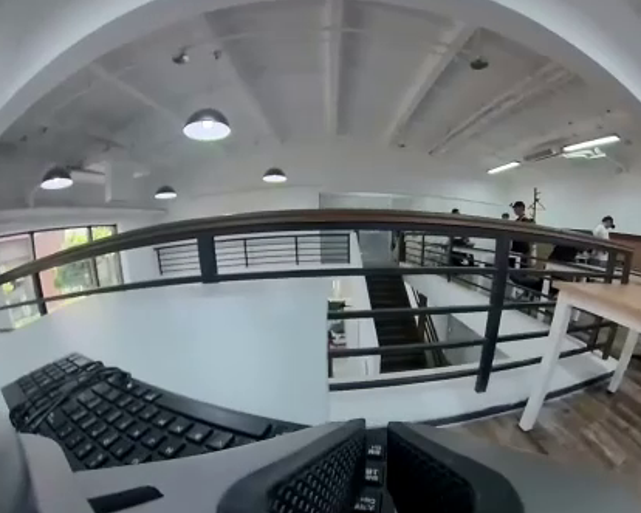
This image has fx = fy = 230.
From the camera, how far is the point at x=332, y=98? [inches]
Looks like 169 inches.
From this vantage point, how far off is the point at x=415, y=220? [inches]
Estimated at 35 inches.
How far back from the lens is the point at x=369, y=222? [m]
Roughly 0.89 metres.
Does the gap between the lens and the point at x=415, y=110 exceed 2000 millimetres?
yes
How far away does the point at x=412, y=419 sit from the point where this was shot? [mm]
828 millimetres or so.
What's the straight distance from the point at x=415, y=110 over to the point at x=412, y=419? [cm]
roughly 531 centimetres
